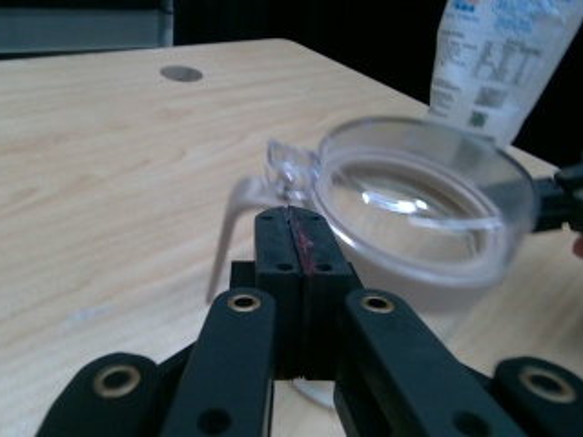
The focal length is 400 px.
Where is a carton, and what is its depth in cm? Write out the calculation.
Position in the image: (500, 55)
Endpoints: (441, 21), (550, 76)
Apparent span = sqrt((550 - 441)**2 + (76 - 21)**2) = 122 px
True span ~ 9.1 cm
Distance = focal length * true span / apparent span = 400 * 9.1 / 122 = 29.8 cm
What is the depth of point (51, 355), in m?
0.179
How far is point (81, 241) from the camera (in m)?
0.234
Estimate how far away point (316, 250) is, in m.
0.087
